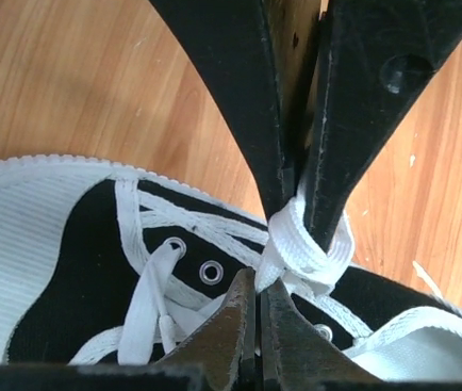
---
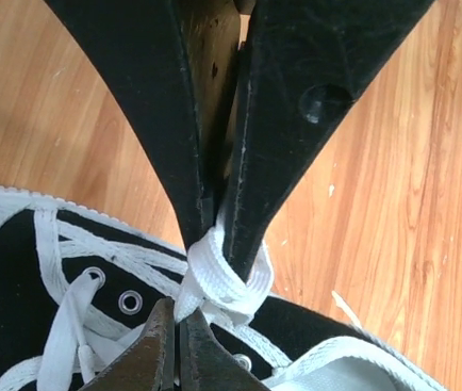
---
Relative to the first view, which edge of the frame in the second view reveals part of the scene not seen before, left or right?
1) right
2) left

1) right

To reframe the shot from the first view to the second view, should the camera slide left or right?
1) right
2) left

1) right

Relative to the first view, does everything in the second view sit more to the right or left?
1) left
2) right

1) left

